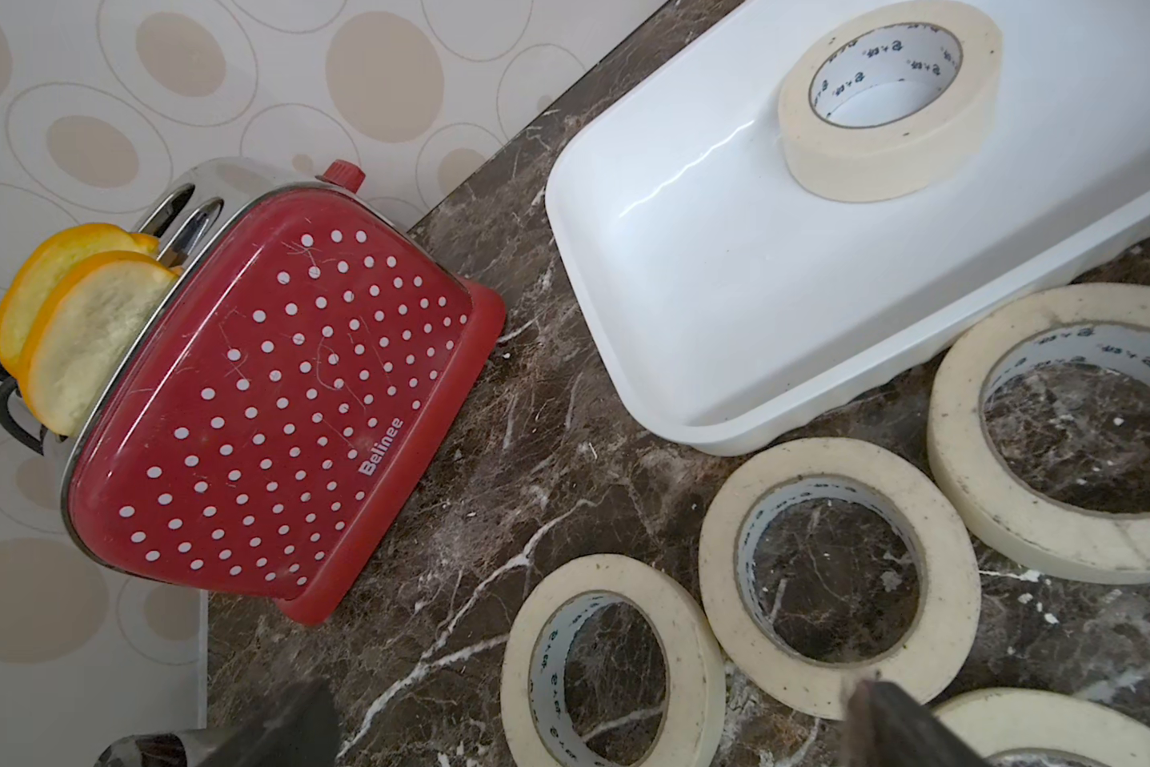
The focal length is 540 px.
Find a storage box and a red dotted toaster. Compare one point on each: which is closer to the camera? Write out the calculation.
Storage box: at (702, 255), depth ~ 37.8 cm
Red dotted toaster: at (277, 423), depth ~ 32.6 cm
Depths: 32.6 < 37.8
Answer: red dotted toaster
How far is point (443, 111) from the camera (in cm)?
54.2
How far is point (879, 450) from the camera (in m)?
0.249
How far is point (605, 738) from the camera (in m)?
0.294
